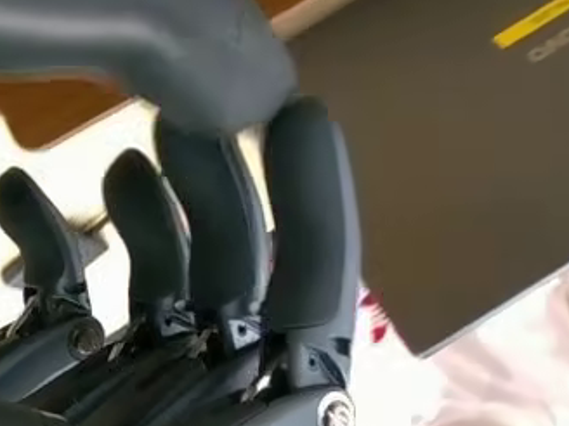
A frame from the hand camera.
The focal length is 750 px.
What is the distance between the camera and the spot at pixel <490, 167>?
37.7 cm

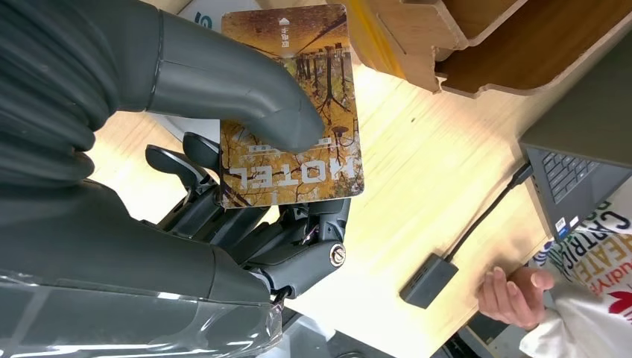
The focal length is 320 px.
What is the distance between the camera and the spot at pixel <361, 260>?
35.5 cm

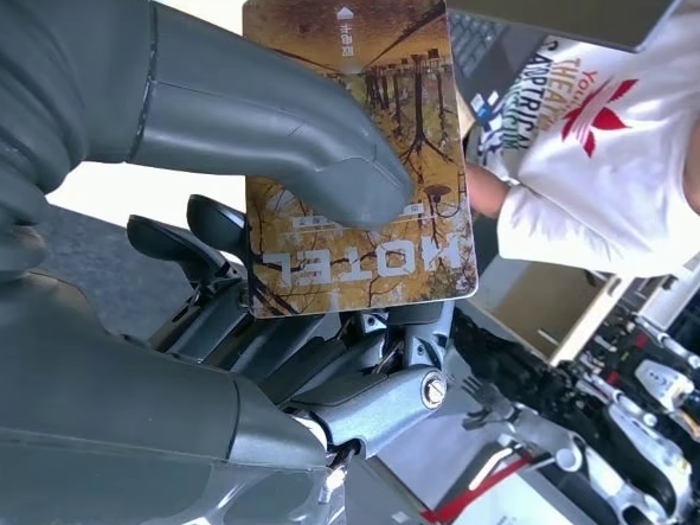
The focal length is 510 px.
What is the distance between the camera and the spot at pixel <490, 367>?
194.4 cm

